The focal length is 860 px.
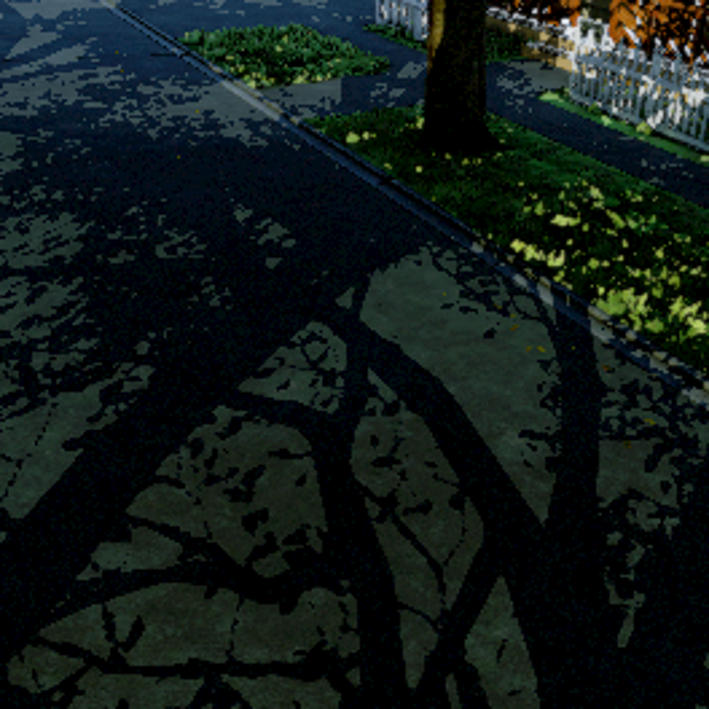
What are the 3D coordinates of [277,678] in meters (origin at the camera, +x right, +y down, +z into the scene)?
(-0.38, 1.63, 4.17)

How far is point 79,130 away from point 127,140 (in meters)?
0.85

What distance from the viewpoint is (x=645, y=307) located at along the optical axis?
26.0 feet

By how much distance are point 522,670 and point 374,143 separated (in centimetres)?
977

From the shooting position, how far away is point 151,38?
19578mm

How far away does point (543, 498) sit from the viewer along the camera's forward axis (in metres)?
5.43

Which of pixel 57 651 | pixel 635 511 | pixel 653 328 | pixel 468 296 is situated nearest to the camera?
pixel 57 651

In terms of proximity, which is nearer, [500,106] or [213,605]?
[213,605]

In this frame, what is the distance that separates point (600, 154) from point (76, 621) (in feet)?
32.3

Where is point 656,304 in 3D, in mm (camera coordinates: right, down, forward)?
(2836, -435, 7908)

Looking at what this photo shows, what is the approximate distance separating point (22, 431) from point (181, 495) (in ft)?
4.67

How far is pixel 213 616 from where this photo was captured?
4.59 m

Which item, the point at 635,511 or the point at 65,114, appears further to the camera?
the point at 65,114

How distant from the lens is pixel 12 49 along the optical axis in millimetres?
18005

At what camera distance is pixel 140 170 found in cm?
1164

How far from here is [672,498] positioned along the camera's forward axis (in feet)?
17.6

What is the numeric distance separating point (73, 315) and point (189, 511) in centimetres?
312

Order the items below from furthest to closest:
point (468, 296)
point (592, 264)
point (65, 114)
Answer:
1. point (65, 114)
2. point (592, 264)
3. point (468, 296)

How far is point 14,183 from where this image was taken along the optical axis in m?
11.1

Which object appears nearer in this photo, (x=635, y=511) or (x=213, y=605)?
(x=213, y=605)

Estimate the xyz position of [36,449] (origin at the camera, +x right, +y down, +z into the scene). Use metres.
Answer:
(-2.08, 0.70, 6.11)

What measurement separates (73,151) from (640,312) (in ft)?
25.7

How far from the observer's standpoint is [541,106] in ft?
47.8
